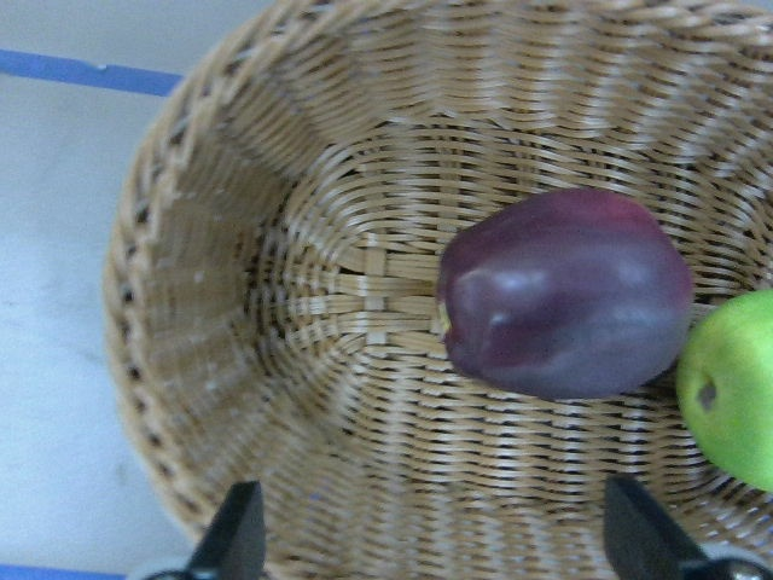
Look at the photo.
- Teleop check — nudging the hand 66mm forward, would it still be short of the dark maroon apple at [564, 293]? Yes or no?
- No.
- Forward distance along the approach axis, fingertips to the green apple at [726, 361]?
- 6.2cm.
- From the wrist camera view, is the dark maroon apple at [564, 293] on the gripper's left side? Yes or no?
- No.
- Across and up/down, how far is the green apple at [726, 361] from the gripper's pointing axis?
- Right by 12.0cm, then up by 2.3cm.
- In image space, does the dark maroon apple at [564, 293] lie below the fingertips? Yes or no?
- No.
